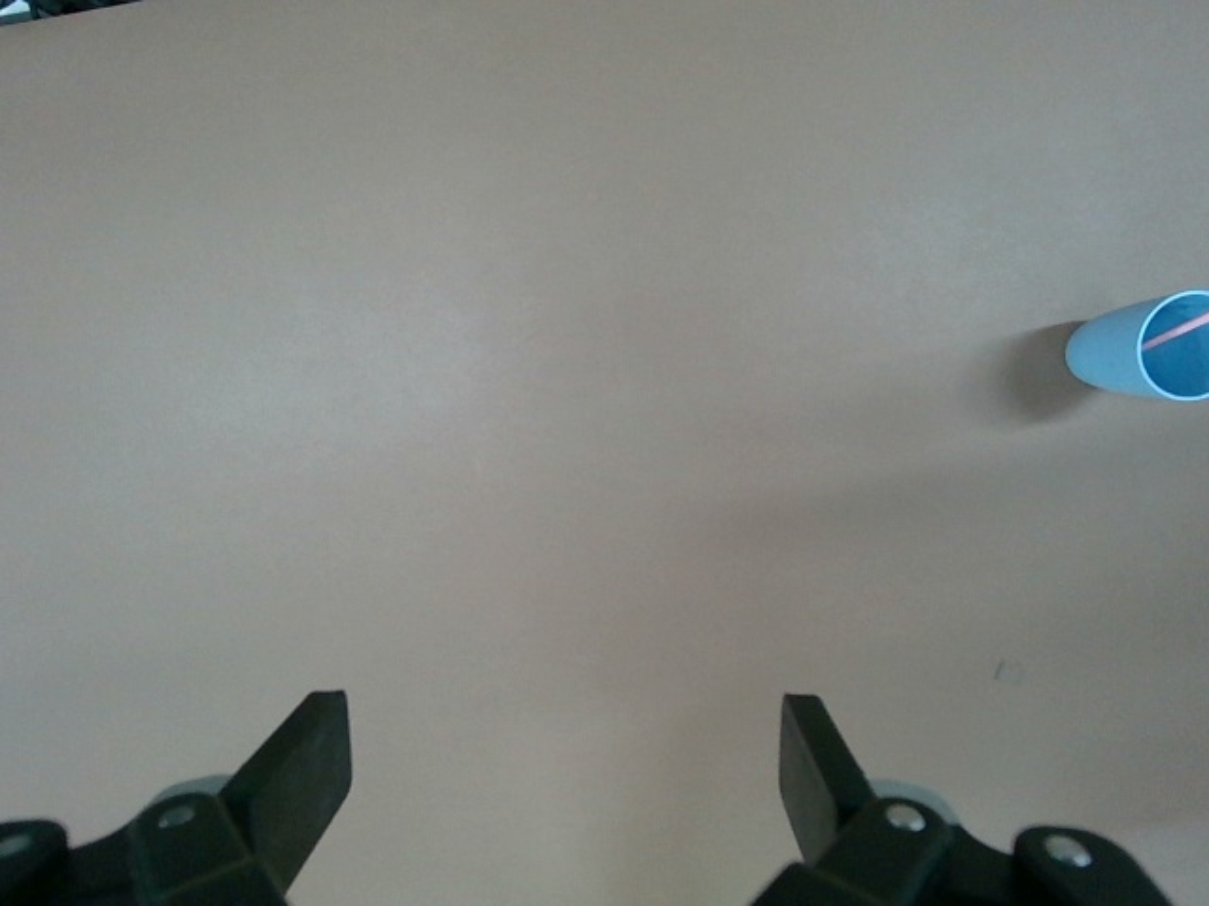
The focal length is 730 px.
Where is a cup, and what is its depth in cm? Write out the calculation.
Pixel: (1138, 352)
Opposite edges: (1137, 304), (1137, 395)
Apparent span = 395 - 304 = 91 px
Actual span ≈ 6.6 cm
Distance = focal length × actual span / apparent span = 730 × 6.6 / 91 = 52.9 cm
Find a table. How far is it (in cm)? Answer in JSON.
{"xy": [569, 757], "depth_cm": 65.4}
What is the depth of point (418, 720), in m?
0.650
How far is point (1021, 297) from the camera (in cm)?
61.1
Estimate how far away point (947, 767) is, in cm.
65.6
